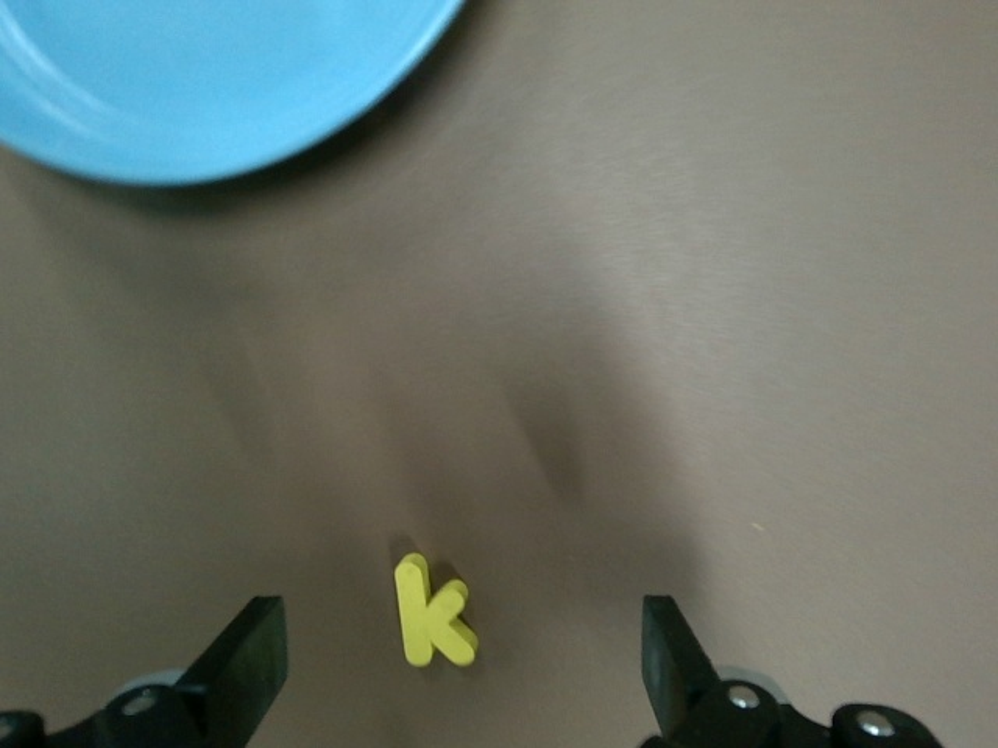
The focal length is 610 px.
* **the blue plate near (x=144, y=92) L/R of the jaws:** left
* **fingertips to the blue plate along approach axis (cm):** 2.2
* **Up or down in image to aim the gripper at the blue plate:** up
